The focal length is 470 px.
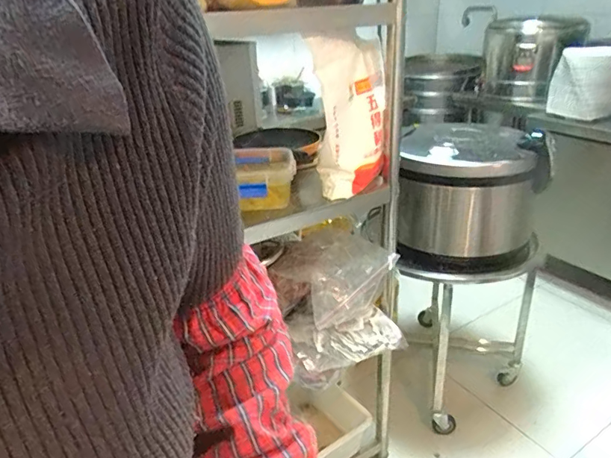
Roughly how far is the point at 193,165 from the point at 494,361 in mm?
1853

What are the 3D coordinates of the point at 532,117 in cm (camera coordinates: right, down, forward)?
(109.9, -54.1, 226.4)

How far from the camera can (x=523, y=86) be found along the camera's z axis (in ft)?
7.781

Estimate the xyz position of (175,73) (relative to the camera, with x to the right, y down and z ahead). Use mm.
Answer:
(-55, -67, 200)

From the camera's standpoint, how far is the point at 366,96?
3.146 feet

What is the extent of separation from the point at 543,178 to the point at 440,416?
0.820 meters

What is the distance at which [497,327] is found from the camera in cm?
207.9

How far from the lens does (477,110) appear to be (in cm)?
271.5

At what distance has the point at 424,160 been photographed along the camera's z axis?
1.305 metres

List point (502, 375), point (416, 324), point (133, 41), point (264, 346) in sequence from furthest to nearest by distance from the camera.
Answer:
1. point (416, 324)
2. point (502, 375)
3. point (264, 346)
4. point (133, 41)

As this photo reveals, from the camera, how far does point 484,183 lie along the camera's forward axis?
1.240 m

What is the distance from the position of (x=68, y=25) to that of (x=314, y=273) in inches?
35.05

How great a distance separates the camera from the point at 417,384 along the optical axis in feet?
5.691

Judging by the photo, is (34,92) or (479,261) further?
(479,261)

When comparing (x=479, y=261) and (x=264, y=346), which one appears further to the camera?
(x=479, y=261)

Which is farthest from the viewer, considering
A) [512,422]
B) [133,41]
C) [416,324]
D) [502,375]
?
[416,324]

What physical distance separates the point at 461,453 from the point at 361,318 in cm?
77.5

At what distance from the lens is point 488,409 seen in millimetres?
1624

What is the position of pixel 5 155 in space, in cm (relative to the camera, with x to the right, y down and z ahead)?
(-9.6, -2.3, 14.9)

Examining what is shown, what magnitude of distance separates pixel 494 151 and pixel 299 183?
1.862ft

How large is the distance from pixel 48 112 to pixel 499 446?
5.671 feet

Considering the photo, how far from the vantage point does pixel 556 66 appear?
2.100 m

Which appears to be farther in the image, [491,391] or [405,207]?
[491,391]
